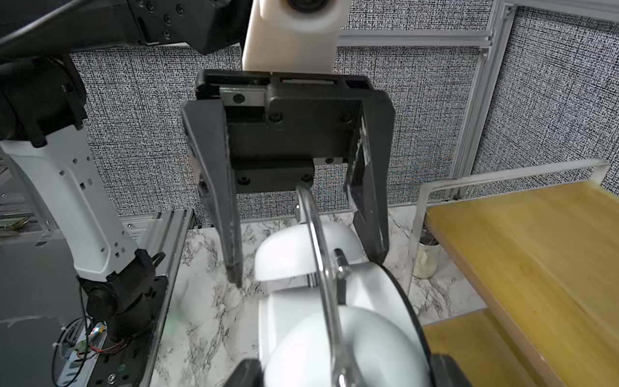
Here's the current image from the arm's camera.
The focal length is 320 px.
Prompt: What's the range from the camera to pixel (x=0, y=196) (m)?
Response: 0.942

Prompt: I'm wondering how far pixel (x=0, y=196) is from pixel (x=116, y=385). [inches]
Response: 28.4

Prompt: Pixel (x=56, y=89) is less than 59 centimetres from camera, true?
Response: Yes

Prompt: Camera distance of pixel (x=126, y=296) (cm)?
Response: 50.8

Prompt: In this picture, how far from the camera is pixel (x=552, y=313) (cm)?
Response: 19.5

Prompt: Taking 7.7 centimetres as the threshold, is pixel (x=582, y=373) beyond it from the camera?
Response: Yes

